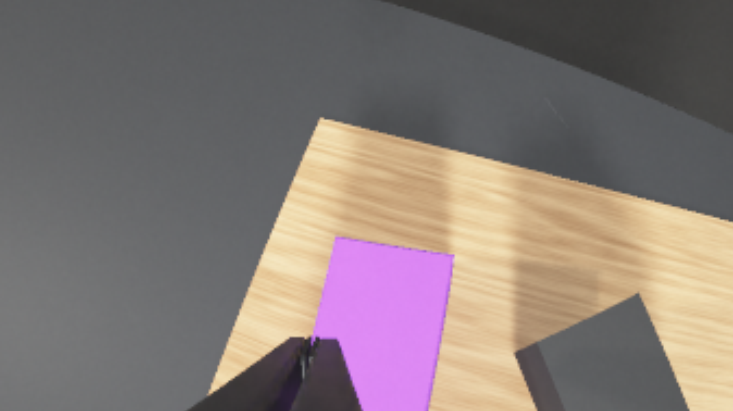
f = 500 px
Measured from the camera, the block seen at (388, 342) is 20.8cm away.
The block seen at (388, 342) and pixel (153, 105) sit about 25.4cm from each other.
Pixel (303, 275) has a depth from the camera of 28.5cm.
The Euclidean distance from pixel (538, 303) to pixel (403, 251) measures 9.3cm.
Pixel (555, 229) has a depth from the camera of 27.3cm.
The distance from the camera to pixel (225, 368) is 27.1cm.
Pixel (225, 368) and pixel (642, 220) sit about 25.7cm from each other.
